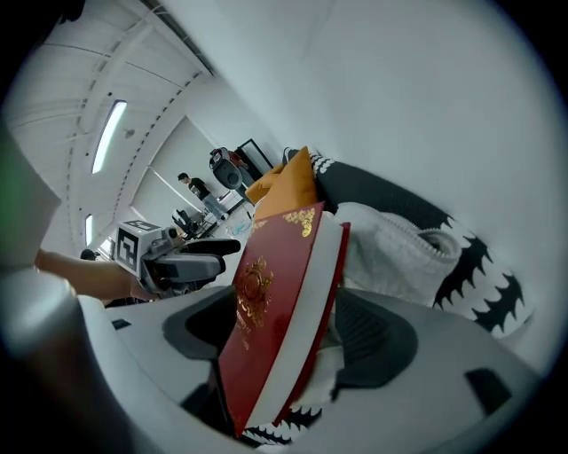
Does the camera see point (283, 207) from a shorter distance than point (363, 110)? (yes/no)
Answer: no
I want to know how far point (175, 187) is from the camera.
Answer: It's roughly 2.791 meters from the lens.
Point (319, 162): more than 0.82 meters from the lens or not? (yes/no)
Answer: no
